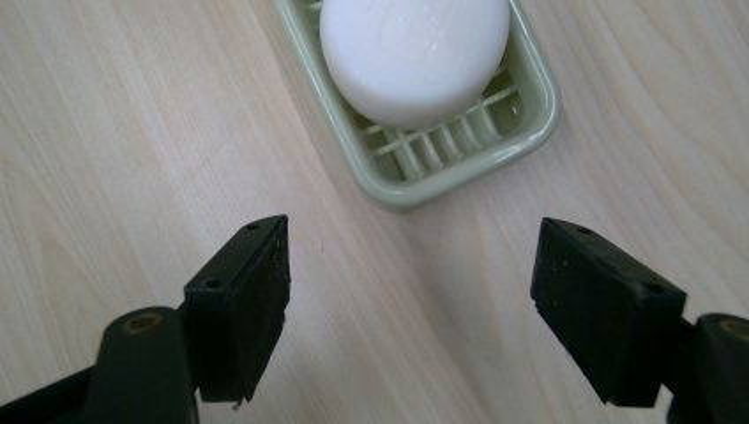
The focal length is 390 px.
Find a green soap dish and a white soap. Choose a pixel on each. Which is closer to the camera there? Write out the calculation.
Green soap dish: pixel (408, 165), depth ≈ 16.5 cm
White soap: pixel (414, 50), depth ≈ 12.6 cm
Compare the depths: 12.6 < 16.5
Answer: white soap
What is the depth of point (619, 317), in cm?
6.9
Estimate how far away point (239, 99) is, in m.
0.181
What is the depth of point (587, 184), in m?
0.176
